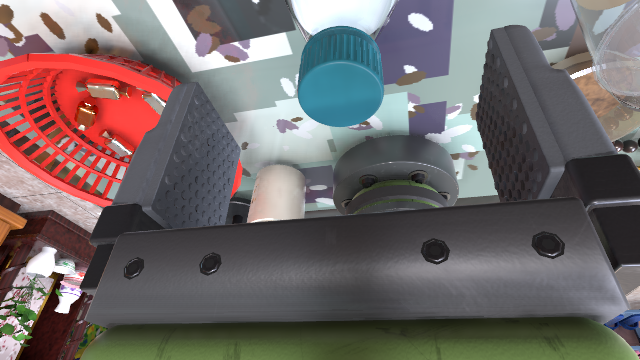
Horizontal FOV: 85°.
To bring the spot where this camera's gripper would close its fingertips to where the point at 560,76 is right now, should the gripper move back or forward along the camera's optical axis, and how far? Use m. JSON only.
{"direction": "back", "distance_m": 0.042}

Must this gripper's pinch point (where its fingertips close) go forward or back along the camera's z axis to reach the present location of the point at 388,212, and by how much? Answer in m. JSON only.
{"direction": "back", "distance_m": 0.060}

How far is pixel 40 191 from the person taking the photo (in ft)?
4.996

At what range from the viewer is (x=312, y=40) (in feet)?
0.434

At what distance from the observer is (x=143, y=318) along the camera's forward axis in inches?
2.64

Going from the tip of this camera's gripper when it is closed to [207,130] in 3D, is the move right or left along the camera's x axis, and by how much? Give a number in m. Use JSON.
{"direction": "left", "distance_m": 0.048}

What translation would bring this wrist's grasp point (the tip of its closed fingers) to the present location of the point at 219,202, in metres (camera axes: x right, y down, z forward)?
(-0.045, 0.037, 0.001)

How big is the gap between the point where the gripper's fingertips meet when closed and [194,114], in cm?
5.1

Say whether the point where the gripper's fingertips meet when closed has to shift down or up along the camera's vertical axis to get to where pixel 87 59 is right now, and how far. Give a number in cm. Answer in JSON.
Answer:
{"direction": "up", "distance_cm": 7.7}

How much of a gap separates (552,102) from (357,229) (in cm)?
5.6

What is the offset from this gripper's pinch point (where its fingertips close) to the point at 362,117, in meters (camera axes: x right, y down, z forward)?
(0.009, 0.005, 0.009)

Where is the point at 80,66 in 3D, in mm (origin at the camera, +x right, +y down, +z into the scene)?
(-211, -100, 310)

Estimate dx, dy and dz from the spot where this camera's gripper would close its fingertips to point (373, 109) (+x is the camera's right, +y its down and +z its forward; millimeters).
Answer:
(12, 2, 5)

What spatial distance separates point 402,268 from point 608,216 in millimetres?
40

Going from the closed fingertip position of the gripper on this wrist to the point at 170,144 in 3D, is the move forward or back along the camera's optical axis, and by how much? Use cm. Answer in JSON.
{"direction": "back", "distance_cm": 2.2}

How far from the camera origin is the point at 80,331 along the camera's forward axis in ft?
6.025

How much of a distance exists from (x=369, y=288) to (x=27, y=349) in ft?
8.368

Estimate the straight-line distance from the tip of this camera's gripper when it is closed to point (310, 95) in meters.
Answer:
0.012

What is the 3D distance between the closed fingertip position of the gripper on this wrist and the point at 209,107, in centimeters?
4.8

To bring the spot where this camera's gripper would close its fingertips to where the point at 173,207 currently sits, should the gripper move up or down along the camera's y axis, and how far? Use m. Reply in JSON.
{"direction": "down", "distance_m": 0.037}
